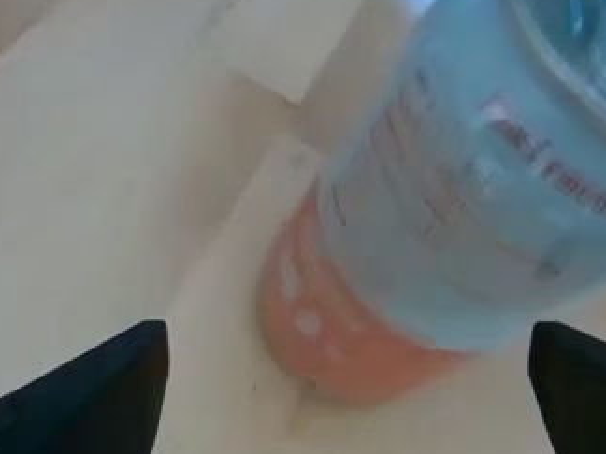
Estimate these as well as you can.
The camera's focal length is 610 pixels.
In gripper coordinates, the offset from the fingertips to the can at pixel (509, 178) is two centimetres to the right, three centimetres up and zero centimetres back.
